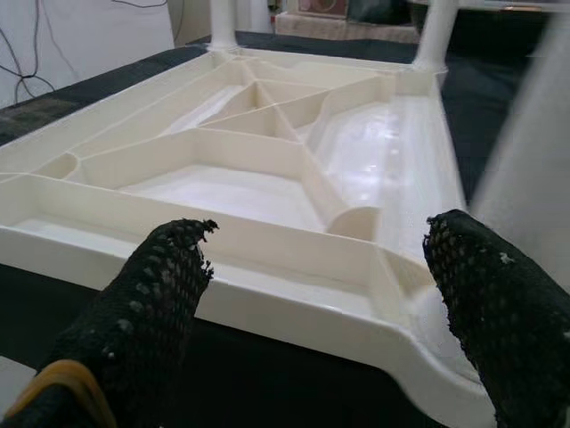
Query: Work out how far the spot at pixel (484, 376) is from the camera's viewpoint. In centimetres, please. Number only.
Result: 7.4
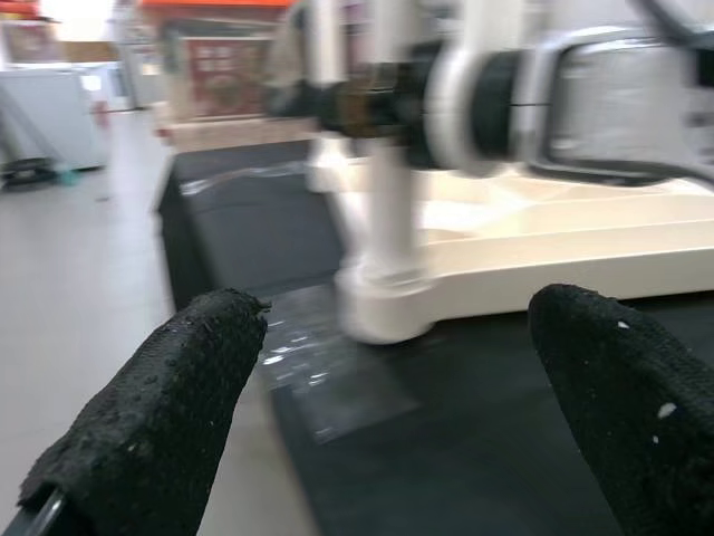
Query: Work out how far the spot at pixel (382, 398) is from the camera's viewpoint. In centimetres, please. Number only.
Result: 24.7
